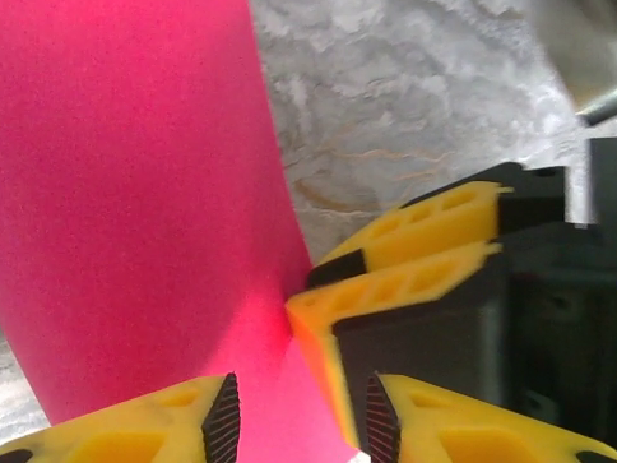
[request] Which is at less depth: pixel (x=88, y=454) or pixel (x=421, y=281)?
[reply] pixel (x=88, y=454)
[request] Camera-to-pixel (x=68, y=290) range (millimeters)? No need to be exact.
[reply] 115 mm
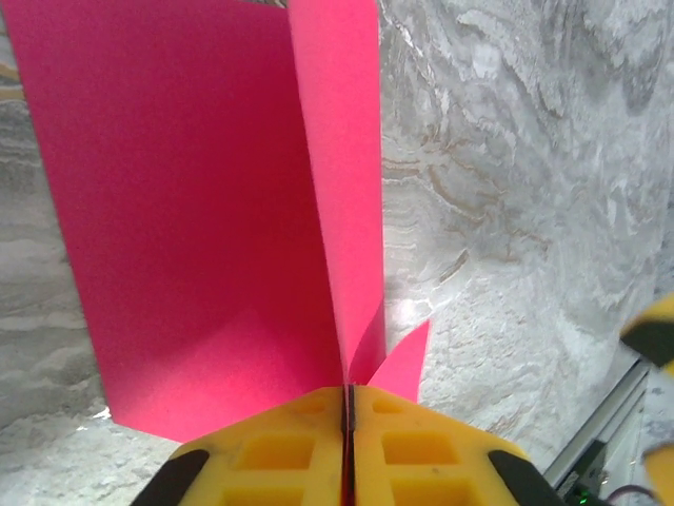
[request] Which is at less depth: pixel (x=362, y=416) or pixel (x=540, y=391)?
[reply] pixel (x=362, y=416)
[request] Camera-to-pixel (x=87, y=198) range (millimeters)? No need to be exact.
[reply] 85 mm
